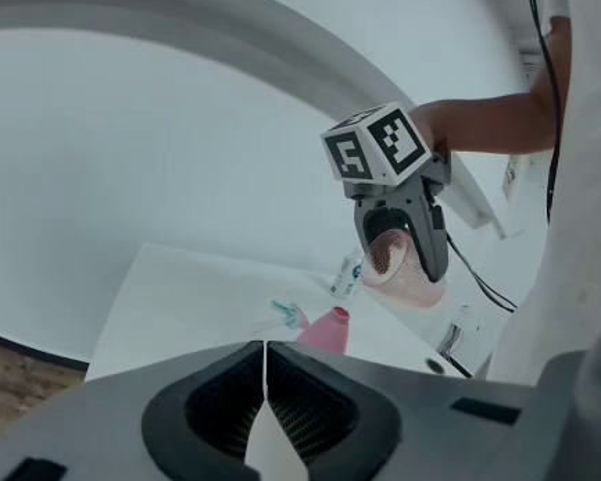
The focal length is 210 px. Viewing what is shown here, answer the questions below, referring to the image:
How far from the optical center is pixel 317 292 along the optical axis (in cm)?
65.1

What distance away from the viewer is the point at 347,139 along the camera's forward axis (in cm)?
19.8

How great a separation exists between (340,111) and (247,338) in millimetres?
755

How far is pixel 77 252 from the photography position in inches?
17.00

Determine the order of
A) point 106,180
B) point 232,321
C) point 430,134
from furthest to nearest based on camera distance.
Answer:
point 106,180, point 232,321, point 430,134

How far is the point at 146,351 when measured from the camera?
0.724 feet

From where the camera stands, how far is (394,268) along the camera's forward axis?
0.244m

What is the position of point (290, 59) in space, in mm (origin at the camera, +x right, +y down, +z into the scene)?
(-10, -575, 544)

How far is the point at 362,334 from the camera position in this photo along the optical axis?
1.690 ft

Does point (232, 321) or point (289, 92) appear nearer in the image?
point (232, 321)

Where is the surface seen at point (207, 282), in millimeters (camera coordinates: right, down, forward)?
(-216, 101, 451)

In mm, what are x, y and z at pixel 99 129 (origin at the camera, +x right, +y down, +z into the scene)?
(-536, -312, 372)

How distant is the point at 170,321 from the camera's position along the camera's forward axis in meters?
0.293

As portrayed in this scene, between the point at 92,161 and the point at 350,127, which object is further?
the point at 92,161

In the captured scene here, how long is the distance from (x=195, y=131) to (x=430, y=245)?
0.607m

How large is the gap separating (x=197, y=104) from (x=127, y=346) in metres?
0.602

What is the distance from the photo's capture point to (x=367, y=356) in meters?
0.428

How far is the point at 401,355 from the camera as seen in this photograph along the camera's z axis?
1.583 feet

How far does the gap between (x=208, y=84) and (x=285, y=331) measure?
673 mm

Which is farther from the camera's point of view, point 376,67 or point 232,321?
point 376,67

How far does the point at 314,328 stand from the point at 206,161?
53.0 centimetres

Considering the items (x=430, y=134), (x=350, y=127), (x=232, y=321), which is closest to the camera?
(x=350, y=127)

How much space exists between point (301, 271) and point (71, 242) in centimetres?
79.9
